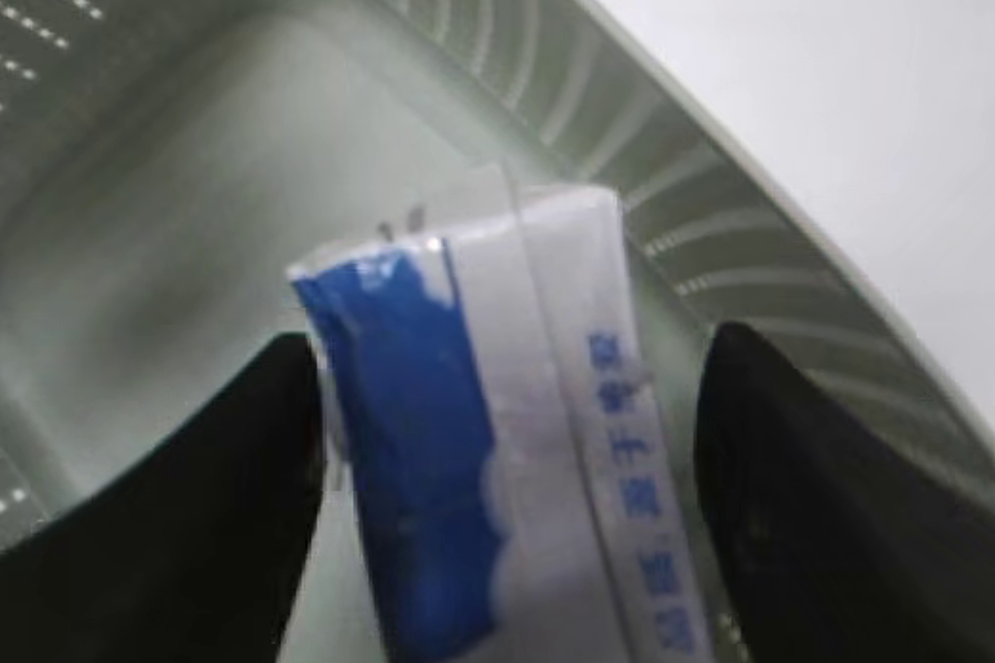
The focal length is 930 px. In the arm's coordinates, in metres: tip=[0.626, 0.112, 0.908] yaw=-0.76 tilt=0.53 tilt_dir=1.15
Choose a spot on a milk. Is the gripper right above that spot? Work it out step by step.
Milk: pixel (426, 419)
Where the gripper would land: (514, 407)
Error right in the picture ≈ -0.008 m
Error up in the picture ≈ 0.001 m
Picture right, in the arm's axes = (cos(yaw), sin(yaw)) = (cos(-0.76), sin(-0.76)) = (0.725, -0.689)
Picture up, in the arm's axes = (-sin(yaw), cos(yaw)) = (0.689, 0.725)
Move = error right · picture right + error up · picture up = -0.008 · (0.725, -0.689) + 0.001 · (0.689, 0.725) = (-0.005, 0.006) m
Target = tip + move = (0.626, 0.112) + (-0.005, 0.006) = (0.621, 0.118) m
Length of the move = √((-0.005)² + 0.006²) = 0.008 m
Lined up (within 0.02 m)? 0.008 < 0.02, so yes
